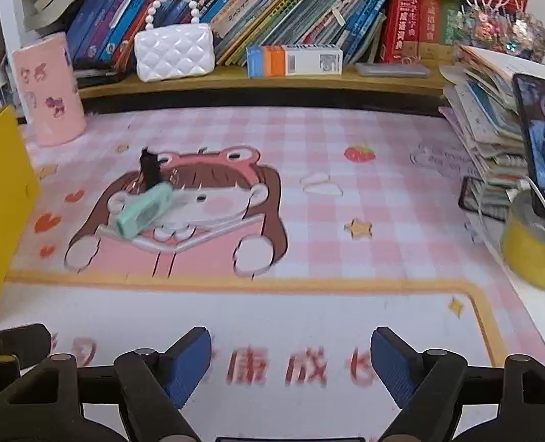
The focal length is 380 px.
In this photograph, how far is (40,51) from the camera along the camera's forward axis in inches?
16.75

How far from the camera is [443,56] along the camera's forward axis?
0.612 metres

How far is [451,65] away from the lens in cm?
61.5

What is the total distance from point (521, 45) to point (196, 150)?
21.38 inches

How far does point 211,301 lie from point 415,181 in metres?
0.258

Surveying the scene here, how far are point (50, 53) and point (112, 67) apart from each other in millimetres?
175

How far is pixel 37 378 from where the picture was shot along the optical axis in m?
0.069

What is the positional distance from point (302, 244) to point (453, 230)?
146 mm

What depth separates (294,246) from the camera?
323 millimetres

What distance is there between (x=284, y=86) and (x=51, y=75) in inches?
13.89

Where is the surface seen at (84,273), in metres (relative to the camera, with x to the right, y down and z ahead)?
(-0.165, 0.044, 0.304)

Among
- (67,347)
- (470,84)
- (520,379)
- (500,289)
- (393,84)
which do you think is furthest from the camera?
(393,84)

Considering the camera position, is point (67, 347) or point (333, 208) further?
point (333, 208)

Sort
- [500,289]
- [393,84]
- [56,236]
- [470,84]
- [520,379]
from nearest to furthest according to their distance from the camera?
[520,379], [500,289], [56,236], [470,84], [393,84]

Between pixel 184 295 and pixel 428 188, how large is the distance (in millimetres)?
274

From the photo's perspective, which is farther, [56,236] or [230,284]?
[56,236]

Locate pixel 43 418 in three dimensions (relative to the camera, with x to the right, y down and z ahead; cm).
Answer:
(-4.4, 3.7, 5.6)

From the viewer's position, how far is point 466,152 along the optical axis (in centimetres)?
45.5

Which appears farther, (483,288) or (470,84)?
(470,84)

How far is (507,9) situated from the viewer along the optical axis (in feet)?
1.544

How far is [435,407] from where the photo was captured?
0.065m

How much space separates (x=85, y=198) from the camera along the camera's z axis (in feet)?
1.297

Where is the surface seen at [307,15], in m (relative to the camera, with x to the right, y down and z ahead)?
(0.053, -0.335, 0.553)
